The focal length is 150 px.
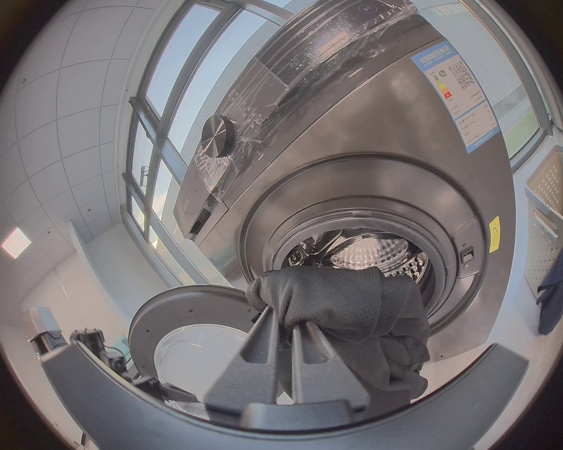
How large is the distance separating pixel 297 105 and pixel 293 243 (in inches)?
7.26

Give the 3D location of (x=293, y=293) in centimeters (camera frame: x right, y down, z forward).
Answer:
(0.6, 3.8, 7.9)

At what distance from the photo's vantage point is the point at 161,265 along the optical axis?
9.718ft

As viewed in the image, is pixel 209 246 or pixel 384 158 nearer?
pixel 384 158

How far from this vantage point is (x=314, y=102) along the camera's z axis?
12.9 centimetres

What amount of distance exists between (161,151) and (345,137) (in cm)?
183.9

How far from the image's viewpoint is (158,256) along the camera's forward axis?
116.83 inches

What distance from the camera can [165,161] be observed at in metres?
1.247

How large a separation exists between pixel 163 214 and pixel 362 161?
2785mm

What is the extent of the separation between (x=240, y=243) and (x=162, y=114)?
1798mm

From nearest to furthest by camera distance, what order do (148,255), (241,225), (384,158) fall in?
(384,158) < (241,225) < (148,255)

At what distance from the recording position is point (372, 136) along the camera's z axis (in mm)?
126

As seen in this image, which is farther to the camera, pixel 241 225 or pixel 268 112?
pixel 241 225

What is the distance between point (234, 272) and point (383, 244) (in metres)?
0.490

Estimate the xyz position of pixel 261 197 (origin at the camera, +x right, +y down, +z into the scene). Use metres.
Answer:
(-0.030, -0.038, 0.218)

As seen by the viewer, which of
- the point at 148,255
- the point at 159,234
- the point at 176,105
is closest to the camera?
the point at 176,105

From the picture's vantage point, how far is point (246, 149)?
7.14 inches

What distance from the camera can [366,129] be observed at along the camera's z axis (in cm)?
12.4

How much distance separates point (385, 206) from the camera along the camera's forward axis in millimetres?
161

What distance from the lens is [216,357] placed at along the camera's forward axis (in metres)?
0.243

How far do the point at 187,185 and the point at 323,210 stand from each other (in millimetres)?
266

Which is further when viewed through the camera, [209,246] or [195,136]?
[195,136]

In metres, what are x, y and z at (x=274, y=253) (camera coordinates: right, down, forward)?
(-0.015, 0.052, 0.268)
